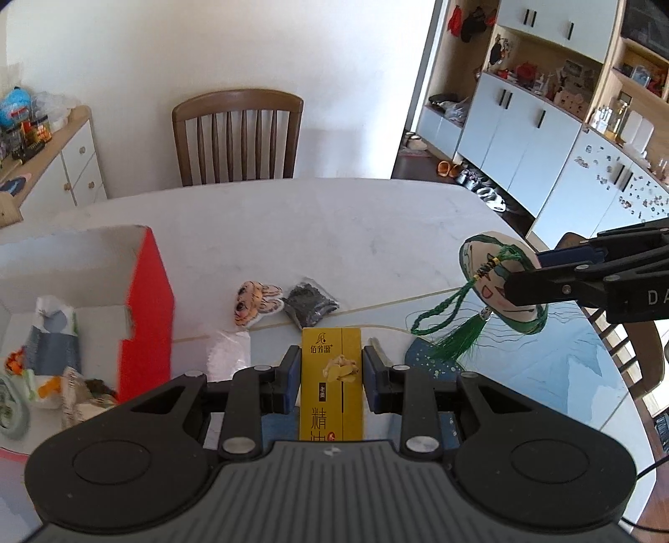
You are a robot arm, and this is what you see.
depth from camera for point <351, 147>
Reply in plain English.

Roughly 1.30m from the viewpoint.

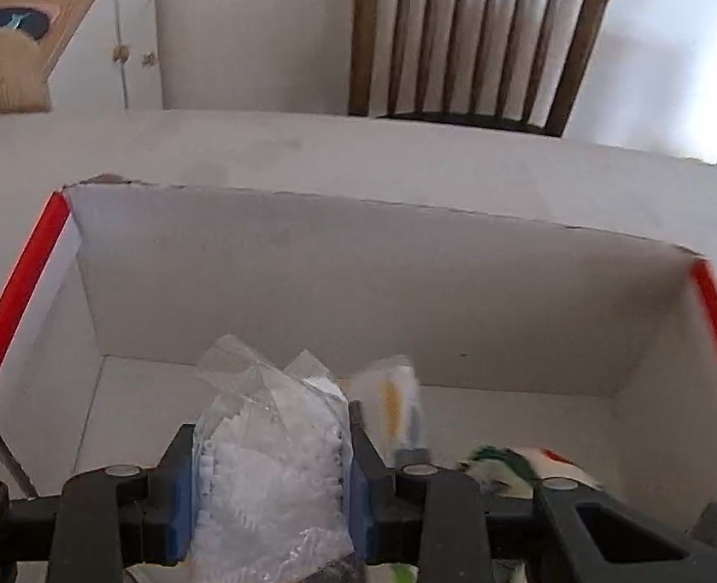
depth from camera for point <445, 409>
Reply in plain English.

Roughly 0.32m from the viewpoint.

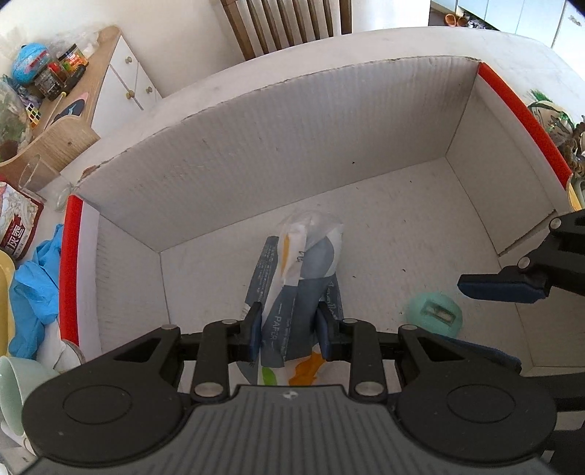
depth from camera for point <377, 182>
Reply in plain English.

Roughly 0.21m from the viewpoint.

